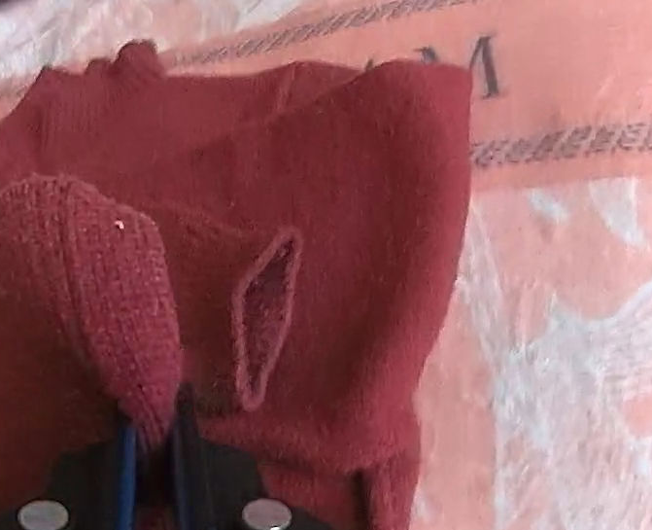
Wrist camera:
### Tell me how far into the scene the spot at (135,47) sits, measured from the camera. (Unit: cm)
It's about 35.9 centimeters away.

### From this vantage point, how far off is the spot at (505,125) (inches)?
I'd say 10.1 inches.

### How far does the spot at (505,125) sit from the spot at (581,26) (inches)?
It's about 2.9 inches.

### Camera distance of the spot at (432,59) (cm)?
Looks like 28.9 centimeters.

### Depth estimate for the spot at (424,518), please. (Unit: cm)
It's 19.8 centimeters away.

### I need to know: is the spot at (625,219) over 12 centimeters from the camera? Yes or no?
Yes.

